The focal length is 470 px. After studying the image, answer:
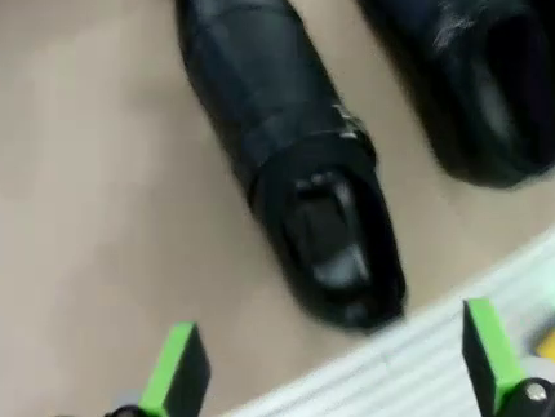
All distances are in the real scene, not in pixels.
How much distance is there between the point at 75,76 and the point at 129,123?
51 mm

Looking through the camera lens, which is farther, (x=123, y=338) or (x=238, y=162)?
(x=123, y=338)

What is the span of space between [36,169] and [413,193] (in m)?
0.279

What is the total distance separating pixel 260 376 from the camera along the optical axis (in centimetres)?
34.7

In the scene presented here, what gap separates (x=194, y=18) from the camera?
0.269 metres

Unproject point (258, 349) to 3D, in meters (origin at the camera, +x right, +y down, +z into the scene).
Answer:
(-0.015, 0.106, 0.344)

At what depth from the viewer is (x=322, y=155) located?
9.45 inches

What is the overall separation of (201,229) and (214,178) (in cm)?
3.6

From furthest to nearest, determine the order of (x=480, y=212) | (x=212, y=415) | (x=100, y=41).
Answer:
1. (x=480, y=212)
2. (x=212, y=415)
3. (x=100, y=41)

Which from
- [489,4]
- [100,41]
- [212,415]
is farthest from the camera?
[212,415]

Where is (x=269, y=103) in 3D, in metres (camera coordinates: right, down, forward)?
(-0.005, -0.057, 0.253)

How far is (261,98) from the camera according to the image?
25.4 centimetres

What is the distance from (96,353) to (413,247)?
257 millimetres

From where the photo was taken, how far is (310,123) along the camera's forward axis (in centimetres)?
24.7

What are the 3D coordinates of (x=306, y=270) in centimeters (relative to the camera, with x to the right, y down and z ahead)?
(1.5, 3.3, 25.0)

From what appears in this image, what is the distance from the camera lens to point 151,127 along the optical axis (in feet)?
1.008

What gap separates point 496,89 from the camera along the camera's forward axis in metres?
0.281

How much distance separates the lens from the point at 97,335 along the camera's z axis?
0.316m

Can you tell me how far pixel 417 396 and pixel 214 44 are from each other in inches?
19.19

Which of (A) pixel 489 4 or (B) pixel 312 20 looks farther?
(B) pixel 312 20

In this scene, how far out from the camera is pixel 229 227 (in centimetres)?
32.8

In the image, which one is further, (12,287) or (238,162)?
(12,287)

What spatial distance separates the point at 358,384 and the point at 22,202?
0.412 meters
